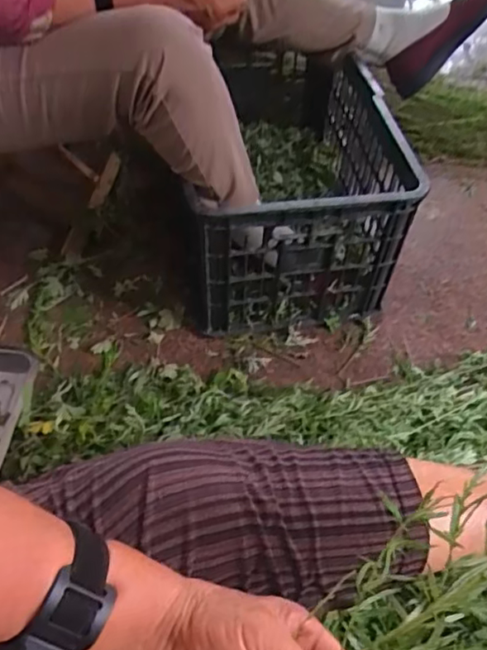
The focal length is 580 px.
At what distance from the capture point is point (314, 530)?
40.7 centimetres

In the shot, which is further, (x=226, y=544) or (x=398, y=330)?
(x=398, y=330)

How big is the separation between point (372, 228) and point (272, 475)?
1.670 feet

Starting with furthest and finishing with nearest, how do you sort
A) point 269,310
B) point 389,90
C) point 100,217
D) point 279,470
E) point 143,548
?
point 389,90
point 100,217
point 269,310
point 279,470
point 143,548

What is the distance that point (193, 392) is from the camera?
0.835 m

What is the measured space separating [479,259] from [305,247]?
1.425ft

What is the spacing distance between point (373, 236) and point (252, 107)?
477mm

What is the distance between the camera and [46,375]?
932 mm

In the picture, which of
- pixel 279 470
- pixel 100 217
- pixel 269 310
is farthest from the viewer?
pixel 100 217

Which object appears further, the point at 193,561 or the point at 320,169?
the point at 320,169

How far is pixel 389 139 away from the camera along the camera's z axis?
925mm

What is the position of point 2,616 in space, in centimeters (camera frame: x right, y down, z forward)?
(-12.4, 15.0, 29.4)

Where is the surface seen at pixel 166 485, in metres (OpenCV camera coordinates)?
(-0.050, 0.105, 0.376)

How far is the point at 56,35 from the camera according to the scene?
681 millimetres

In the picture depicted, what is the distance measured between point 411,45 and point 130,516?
0.966 m

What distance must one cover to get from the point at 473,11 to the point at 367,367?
62.0 centimetres

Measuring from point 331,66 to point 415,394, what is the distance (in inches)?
23.46

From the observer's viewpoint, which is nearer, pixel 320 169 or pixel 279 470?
pixel 279 470

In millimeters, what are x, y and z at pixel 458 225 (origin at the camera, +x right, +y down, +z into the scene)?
(424, -195, 1157)

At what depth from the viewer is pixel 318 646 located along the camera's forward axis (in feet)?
1.075

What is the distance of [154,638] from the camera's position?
32.3 cm

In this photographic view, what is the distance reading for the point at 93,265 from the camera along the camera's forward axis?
3.498 feet

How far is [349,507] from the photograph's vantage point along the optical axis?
42.4cm
